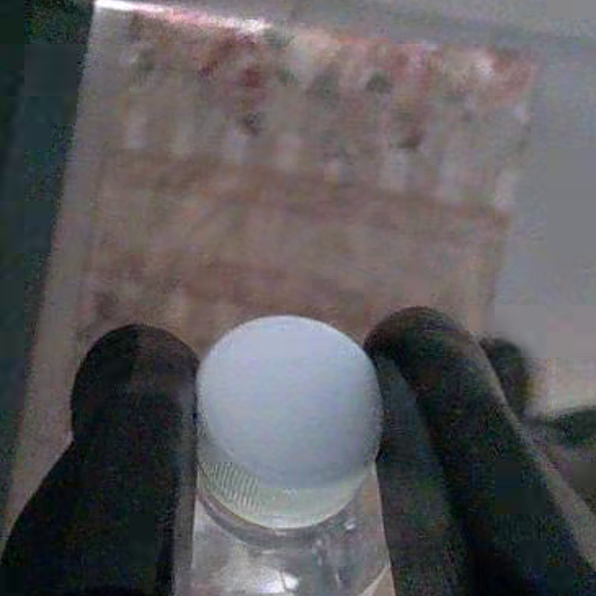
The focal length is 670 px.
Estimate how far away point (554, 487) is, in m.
0.06
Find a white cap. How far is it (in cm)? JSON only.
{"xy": [289, 404], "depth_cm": 9.2}
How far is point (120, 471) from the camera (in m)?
0.07
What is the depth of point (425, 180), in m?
0.63
